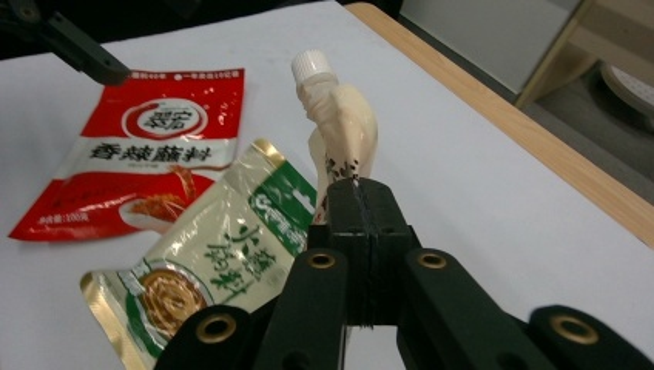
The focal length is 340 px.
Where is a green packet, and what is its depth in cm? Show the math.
Position in the image: (219, 261)
Opposite edges: (111, 339), (309, 185)
Apparent size = sqrt((309 - 111)^2 + (339 - 185)^2) = 251 px
Physical size: about 17.3 cm
Depth = focal length * physical size / apparent size = 340 * 17.3 / 251 = 23.4 cm
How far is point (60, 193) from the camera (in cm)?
27.9
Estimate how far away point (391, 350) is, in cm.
24.1
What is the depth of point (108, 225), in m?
0.27
